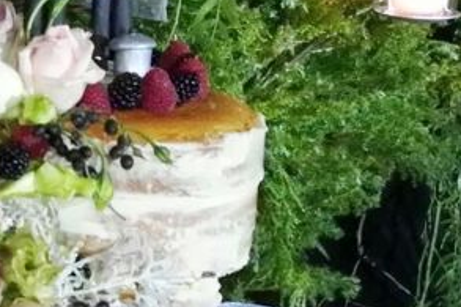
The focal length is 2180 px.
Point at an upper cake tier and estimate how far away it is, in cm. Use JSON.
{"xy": [184, 188], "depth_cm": 116.8}
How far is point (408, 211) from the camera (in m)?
2.190
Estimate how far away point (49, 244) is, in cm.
113.5
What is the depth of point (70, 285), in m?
1.128
